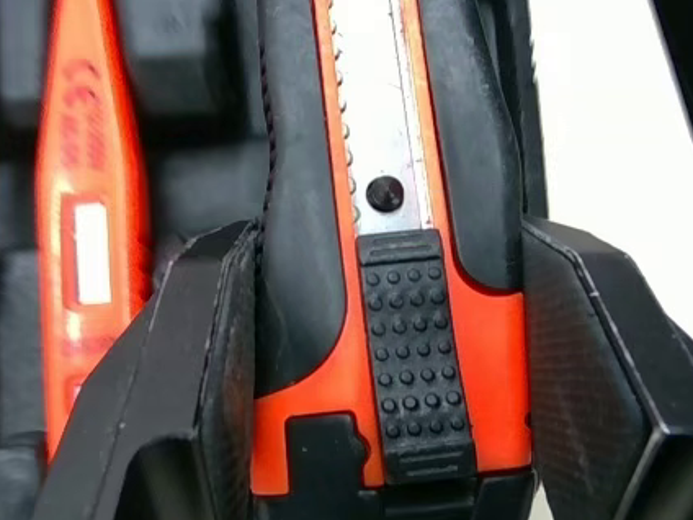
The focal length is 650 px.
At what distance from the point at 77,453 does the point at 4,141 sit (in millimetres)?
76

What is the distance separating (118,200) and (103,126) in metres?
0.014

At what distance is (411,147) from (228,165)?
0.036 metres

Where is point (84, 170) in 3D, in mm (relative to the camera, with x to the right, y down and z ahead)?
(-43, -15, 106)

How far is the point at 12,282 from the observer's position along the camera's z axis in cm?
10.9

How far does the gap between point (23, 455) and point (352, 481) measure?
5.2cm

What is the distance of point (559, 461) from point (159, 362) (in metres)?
0.050

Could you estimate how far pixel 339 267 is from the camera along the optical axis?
0.093 metres

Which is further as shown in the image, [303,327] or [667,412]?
[303,327]

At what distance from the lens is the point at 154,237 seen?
0.113 metres

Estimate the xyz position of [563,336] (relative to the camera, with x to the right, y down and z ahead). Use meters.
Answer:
(0.026, 0.009, 0.078)

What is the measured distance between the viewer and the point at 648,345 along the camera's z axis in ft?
0.215

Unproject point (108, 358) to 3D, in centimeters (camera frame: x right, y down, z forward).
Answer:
(-2.6, 1.1, 6.9)

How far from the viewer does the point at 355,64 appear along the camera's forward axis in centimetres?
10.3

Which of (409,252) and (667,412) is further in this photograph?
(409,252)

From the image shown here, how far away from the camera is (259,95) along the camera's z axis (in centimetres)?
11.8

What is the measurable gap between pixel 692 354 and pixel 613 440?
0.012m

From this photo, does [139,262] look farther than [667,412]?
Yes

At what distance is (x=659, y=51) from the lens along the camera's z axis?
0.186m

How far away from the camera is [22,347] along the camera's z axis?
10.7cm

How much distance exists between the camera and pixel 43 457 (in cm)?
9.9
